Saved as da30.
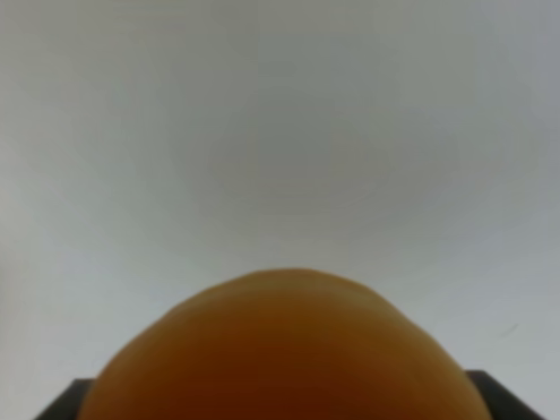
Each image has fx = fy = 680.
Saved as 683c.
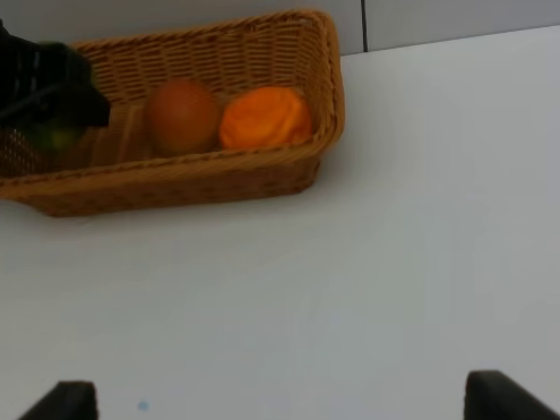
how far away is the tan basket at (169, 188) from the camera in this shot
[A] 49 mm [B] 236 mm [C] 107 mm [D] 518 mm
[D]
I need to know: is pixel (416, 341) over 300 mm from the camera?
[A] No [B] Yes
[B]
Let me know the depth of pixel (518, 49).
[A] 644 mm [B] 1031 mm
[A]
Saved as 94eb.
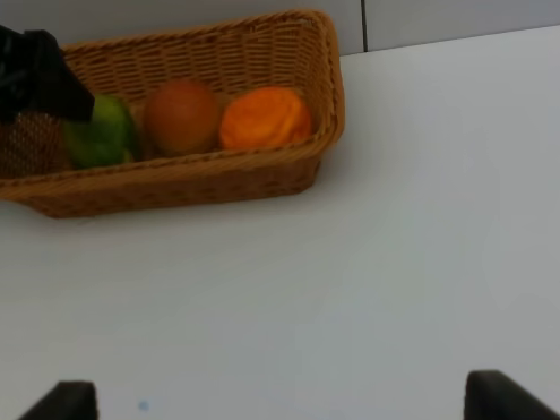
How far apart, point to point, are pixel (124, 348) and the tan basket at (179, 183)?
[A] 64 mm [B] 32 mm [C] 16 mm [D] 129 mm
[D]
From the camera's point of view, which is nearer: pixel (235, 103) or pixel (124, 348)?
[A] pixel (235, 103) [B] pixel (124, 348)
[B]
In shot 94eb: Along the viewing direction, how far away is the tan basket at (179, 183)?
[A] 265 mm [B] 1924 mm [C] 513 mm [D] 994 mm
[C]
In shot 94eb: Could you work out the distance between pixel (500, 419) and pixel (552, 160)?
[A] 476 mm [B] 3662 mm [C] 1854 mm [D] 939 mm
[A]
